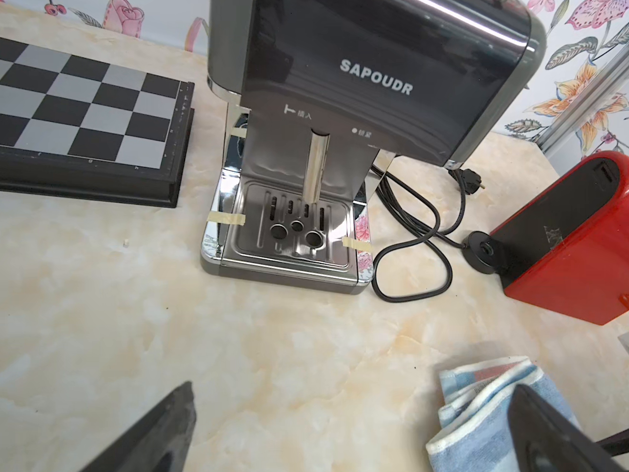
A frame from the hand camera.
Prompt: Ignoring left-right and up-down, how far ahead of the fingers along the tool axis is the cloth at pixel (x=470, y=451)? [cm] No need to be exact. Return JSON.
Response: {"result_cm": 9}

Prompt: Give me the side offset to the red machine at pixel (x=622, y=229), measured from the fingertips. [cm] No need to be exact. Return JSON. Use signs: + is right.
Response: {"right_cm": 29}

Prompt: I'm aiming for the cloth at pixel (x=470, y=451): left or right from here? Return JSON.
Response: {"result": "right"}

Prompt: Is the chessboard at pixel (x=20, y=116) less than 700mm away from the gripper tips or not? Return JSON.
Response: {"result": true}

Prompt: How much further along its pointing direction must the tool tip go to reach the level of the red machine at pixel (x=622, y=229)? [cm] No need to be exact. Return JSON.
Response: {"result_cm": 25}

